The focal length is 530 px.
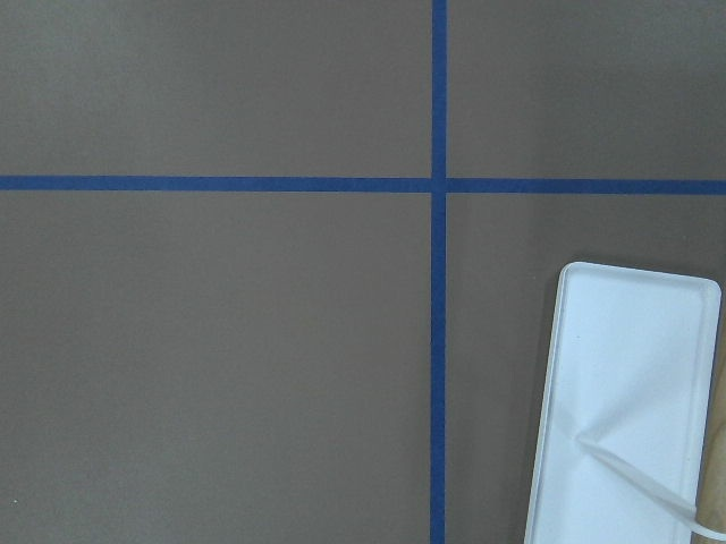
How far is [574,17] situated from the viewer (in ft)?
1.18

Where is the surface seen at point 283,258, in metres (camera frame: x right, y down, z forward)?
(-0.055, -0.011, 0.360)

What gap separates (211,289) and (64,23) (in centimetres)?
21.3

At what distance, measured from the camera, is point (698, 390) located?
0.35m

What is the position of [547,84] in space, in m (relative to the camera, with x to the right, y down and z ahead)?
(0.125, -0.130, 0.360)

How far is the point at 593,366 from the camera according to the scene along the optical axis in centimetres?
35.2

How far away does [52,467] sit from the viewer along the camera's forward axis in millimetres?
359

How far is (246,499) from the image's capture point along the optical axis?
358 mm

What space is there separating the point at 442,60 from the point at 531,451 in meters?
0.27

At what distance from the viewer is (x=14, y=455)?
0.36 m

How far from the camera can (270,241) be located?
36.1 centimetres

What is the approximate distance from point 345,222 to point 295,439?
0.15 metres

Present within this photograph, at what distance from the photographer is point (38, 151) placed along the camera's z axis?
0.36 meters

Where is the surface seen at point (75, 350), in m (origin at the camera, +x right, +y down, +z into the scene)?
(-0.197, 0.052, 0.360)

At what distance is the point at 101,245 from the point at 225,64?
151mm

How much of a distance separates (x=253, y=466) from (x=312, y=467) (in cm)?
4.0

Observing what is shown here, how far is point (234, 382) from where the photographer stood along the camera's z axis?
1.178 feet

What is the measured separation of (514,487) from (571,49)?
0.30 metres
